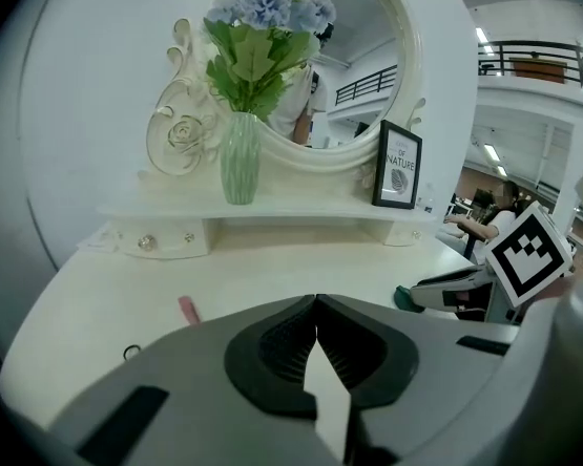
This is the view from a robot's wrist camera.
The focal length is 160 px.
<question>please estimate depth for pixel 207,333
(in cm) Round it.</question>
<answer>Around 7 centimeters.</answer>
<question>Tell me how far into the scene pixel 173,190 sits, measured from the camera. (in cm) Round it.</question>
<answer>26 centimeters from the camera.</answer>
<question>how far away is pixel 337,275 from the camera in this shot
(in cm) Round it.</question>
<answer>26 centimeters.</answer>
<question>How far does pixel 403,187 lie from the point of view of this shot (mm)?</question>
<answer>Approximately 338 millimeters.</answer>
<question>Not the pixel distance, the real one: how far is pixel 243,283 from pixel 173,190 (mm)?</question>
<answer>That's roughly 219 millimeters.</answer>
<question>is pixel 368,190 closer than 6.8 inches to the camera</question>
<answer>No.</answer>
